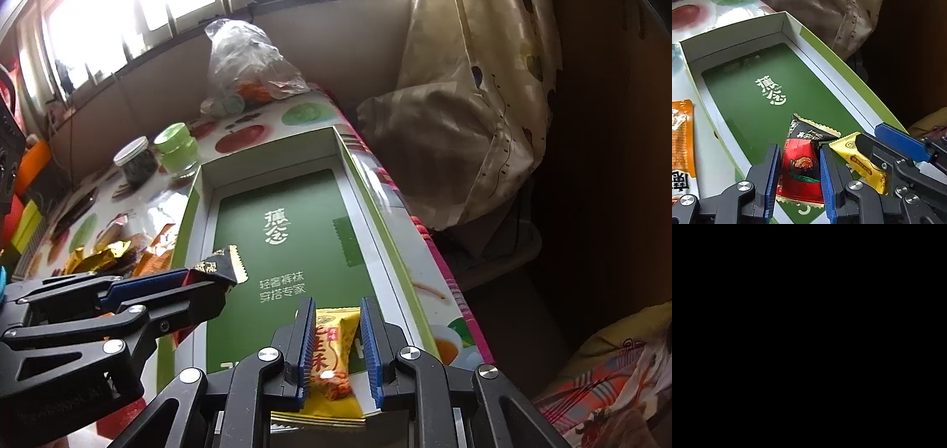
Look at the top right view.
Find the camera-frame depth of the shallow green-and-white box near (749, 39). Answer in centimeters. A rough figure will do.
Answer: 22 cm.
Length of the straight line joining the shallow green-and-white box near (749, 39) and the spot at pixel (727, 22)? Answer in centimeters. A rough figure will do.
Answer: 7 cm.
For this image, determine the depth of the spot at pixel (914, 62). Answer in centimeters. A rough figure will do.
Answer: 73 cm.
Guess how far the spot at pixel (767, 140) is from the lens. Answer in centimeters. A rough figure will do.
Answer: 17 cm.
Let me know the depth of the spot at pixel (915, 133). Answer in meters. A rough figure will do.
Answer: 0.76 m.
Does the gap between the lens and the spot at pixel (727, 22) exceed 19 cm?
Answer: Yes.
